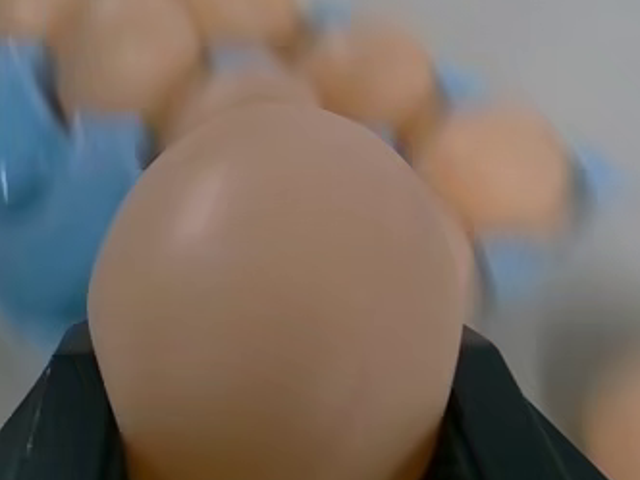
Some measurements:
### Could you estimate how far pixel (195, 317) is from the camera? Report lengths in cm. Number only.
6.4

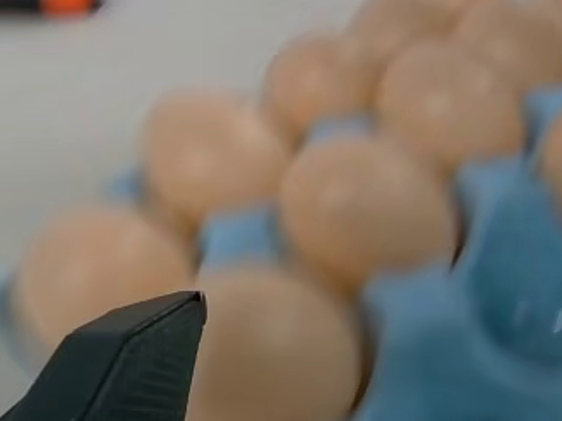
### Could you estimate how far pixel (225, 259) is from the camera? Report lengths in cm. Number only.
14.7

